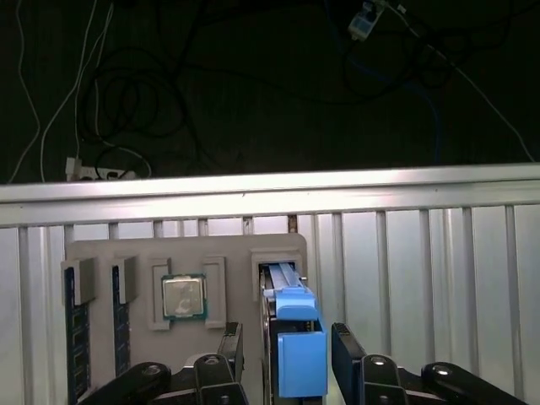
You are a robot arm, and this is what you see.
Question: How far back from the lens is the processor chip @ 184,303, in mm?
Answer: Around 276 mm.

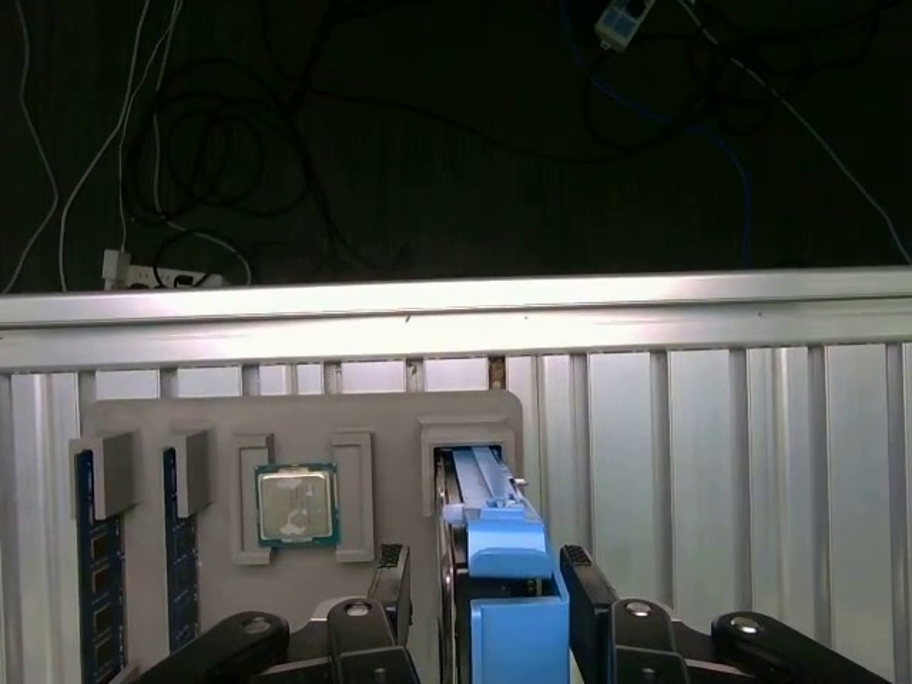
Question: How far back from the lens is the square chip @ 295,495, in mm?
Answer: Around 254 mm.

